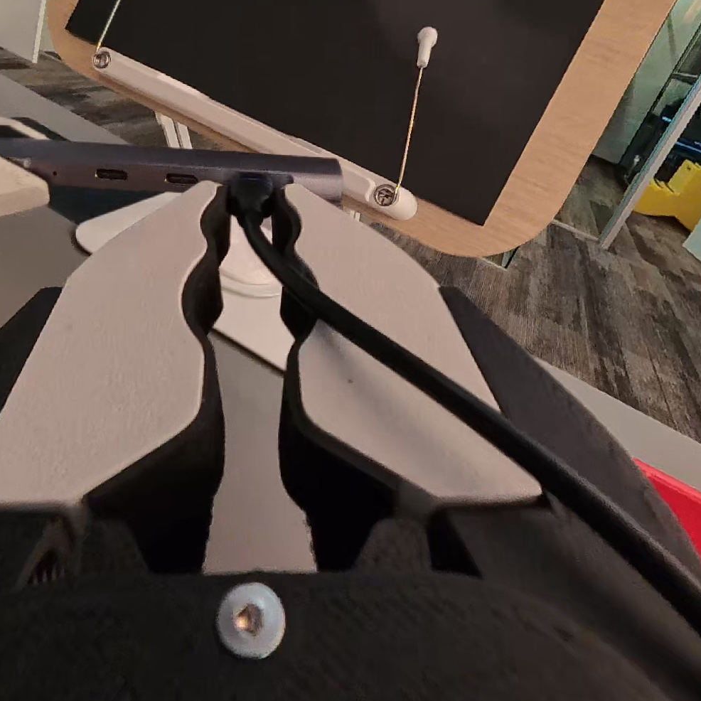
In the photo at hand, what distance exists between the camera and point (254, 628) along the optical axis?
0.059m

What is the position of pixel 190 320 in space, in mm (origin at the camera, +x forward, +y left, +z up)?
(87, 26, 5)

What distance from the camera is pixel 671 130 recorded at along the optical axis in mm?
3415

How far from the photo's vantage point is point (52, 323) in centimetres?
8.3

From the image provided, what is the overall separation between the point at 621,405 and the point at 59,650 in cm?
52.8

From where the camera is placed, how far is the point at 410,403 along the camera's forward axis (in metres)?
0.081

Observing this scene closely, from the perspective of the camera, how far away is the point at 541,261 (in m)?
3.121

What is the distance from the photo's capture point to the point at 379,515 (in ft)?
0.242

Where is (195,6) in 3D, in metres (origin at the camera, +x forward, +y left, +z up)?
(0.297, 0.093, 0.205)

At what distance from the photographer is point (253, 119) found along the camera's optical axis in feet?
0.989

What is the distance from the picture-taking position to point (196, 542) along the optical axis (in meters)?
0.261

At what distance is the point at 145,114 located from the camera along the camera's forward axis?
274.4 centimetres

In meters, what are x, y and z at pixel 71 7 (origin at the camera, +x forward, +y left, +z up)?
(0.312, 0.182, 0.222)
